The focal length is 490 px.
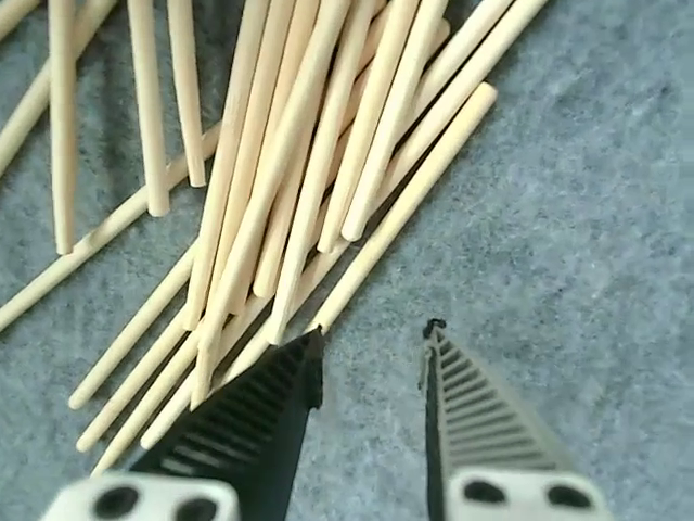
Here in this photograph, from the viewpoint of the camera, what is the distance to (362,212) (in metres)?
0.135

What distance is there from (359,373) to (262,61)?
0.099 metres

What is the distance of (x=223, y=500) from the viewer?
2.82 inches

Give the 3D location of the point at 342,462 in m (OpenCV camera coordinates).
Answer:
(-0.002, 0.073, 0.177)

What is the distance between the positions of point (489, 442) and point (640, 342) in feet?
0.275

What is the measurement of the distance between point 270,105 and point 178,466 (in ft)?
0.299

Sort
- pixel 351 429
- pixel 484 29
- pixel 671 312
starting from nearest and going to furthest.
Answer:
1. pixel 484 29
2. pixel 671 312
3. pixel 351 429

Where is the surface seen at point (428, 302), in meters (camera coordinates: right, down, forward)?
(0.025, 0.013, 0.148)

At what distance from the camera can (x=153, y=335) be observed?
0.553ft

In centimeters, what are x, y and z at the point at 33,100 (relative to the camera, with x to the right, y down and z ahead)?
(-8.9, -4.5, 13.8)

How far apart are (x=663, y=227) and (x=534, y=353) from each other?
50 millimetres

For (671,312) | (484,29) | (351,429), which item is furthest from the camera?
(351,429)

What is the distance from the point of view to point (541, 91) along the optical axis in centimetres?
12.2

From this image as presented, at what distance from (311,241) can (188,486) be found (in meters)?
0.081

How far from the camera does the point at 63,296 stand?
6.64 inches

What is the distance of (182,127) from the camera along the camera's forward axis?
13.6 centimetres

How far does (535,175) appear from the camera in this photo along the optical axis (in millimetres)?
130

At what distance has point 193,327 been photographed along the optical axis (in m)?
0.160

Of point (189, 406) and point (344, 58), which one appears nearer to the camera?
point (344, 58)

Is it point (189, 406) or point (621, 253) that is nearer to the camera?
point (621, 253)

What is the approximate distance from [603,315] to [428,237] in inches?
2.17

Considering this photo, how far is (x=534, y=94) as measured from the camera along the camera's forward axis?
0.123m

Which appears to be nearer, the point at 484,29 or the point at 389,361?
the point at 484,29
